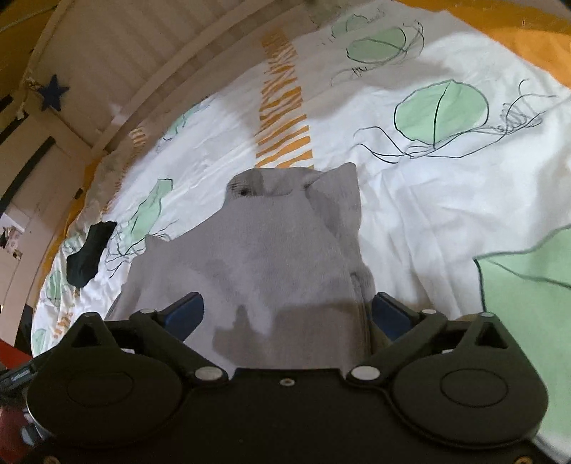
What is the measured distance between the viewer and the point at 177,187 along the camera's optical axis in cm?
54.6

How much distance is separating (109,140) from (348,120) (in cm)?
154.0

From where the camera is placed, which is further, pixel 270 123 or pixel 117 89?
pixel 117 89

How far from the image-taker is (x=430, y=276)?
15.0 centimetres

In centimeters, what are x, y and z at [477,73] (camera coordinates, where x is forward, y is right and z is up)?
(21.7, 23.1, 19.7)

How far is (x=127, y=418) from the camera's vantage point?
3.6cm

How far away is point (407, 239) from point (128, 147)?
1.443 metres

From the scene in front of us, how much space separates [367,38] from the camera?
411 mm

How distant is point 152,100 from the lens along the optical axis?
1122mm

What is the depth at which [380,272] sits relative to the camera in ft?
0.596

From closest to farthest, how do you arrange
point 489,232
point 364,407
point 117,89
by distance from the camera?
point 364,407 → point 489,232 → point 117,89

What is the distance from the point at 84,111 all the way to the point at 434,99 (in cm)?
172.9

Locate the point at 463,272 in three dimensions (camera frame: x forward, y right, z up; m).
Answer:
(0.132, 0.104, -0.022)

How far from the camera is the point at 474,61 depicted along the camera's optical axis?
0.227 meters

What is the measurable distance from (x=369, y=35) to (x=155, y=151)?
0.840 meters

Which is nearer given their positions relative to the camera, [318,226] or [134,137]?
[318,226]

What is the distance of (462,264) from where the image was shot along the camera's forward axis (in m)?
0.136

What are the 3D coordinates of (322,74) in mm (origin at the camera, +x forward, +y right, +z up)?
(435, 64, 302)

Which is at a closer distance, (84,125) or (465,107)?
(465,107)

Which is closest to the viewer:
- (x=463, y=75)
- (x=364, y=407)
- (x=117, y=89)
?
(x=364, y=407)

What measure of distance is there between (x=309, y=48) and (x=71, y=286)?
3.593 feet

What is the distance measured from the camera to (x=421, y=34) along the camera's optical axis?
0.312 metres

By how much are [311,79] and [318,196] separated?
336 millimetres
